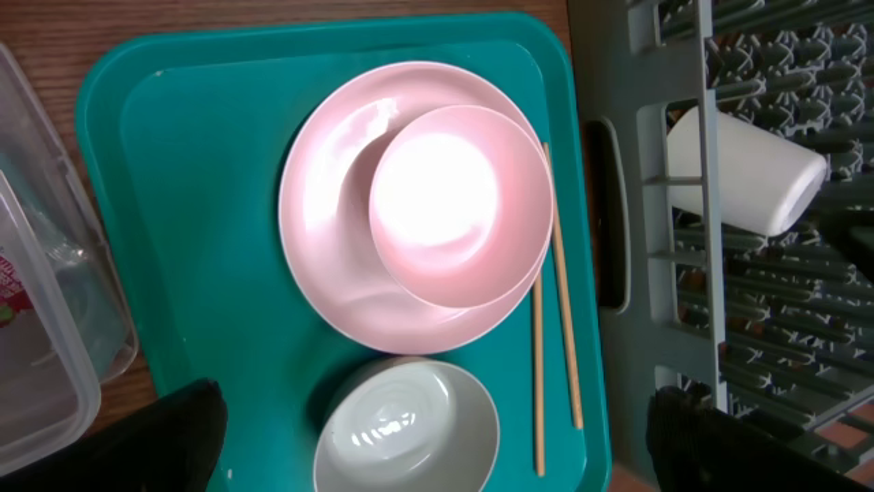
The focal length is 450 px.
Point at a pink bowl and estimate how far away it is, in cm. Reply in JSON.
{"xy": [462, 182], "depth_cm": 30.1}
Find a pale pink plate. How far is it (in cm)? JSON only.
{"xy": [353, 293], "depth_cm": 28.1}
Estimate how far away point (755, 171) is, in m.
0.28
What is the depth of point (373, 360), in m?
0.30
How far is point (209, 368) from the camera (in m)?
0.27
